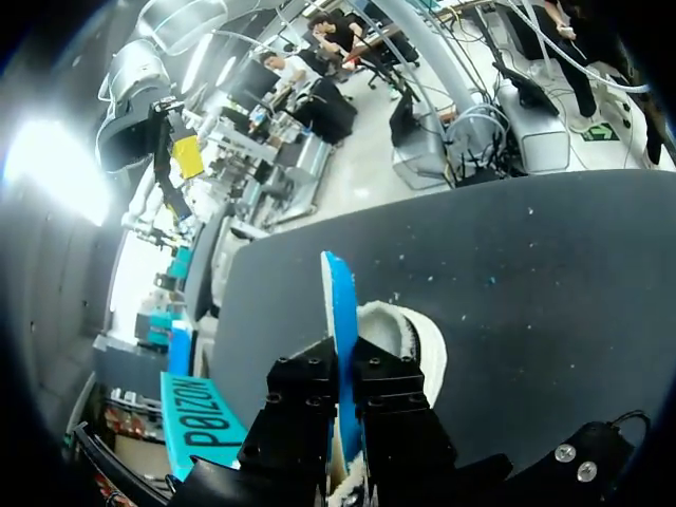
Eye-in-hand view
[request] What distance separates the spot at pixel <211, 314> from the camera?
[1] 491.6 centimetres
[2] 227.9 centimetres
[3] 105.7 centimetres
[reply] [3] 105.7 centimetres
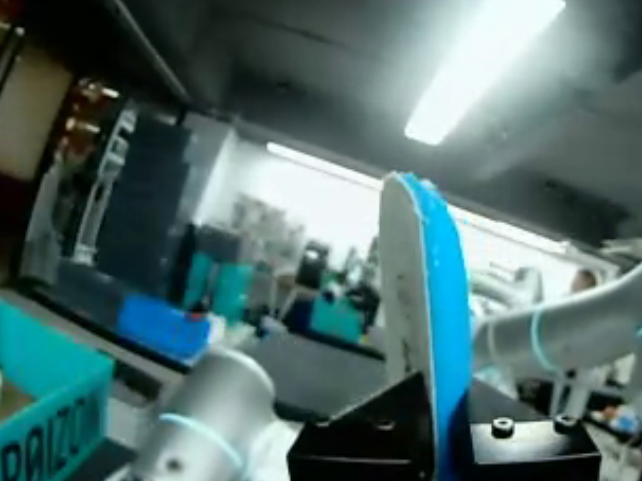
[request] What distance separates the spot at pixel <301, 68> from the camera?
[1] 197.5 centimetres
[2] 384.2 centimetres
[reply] [2] 384.2 centimetres
